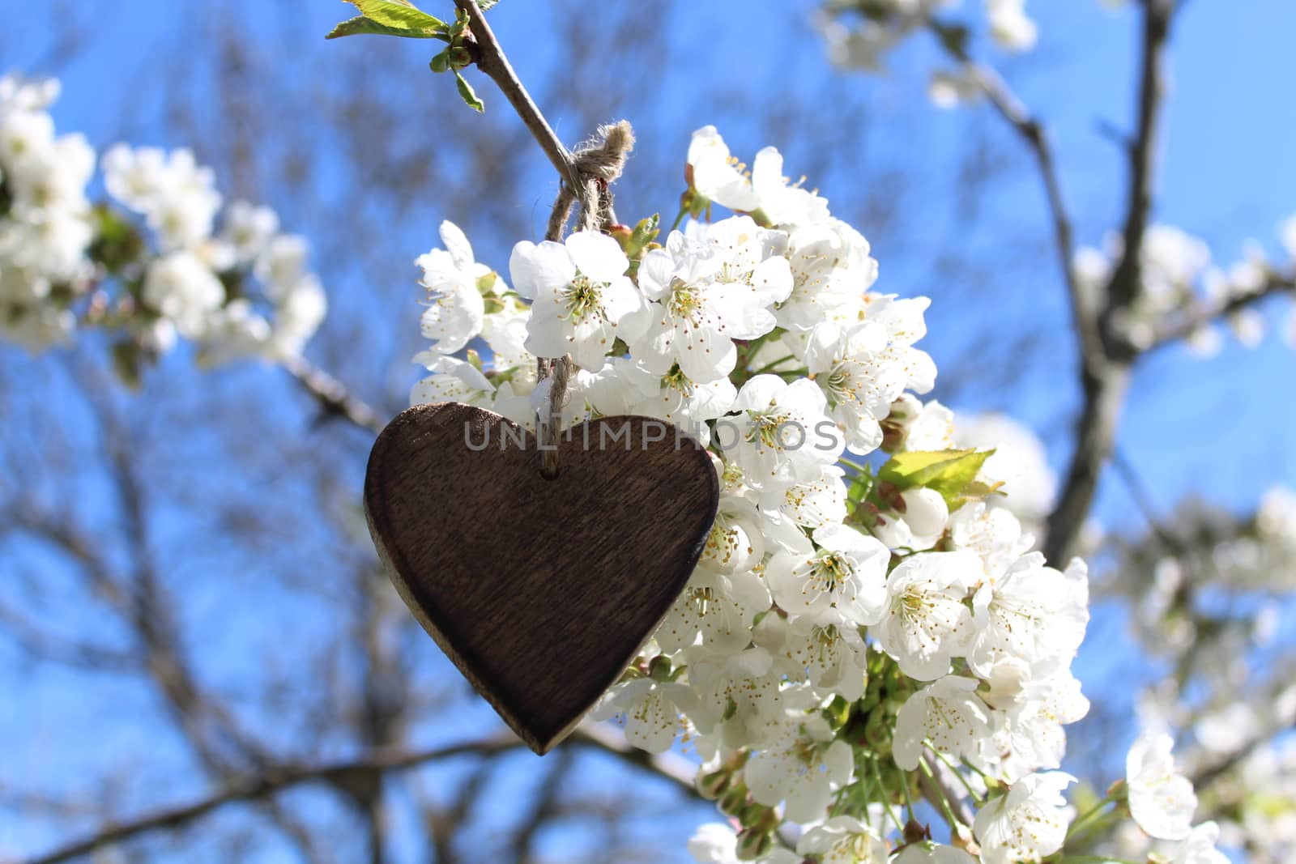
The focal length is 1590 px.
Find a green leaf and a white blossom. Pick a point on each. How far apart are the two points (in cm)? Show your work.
Green leaf: pixel (936, 472), depth ≈ 36.0 cm
White blossom: pixel (577, 297), depth ≈ 33.0 cm
Gap across the image ≈ 8.8 cm
Depth gap = 36.0 - 33.0 = 3.0 cm
Distance = sqrt(gap across the image^2 + depth gap^2) = sqrt(8.8^2 + 3.0^2) = 9.3 cm
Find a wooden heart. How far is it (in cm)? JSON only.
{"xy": [538, 548], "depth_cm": 32.4}
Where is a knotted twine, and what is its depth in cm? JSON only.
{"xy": [595, 216], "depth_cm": 33.8}
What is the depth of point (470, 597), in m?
0.32
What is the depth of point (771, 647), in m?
0.35
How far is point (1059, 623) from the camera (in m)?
0.36
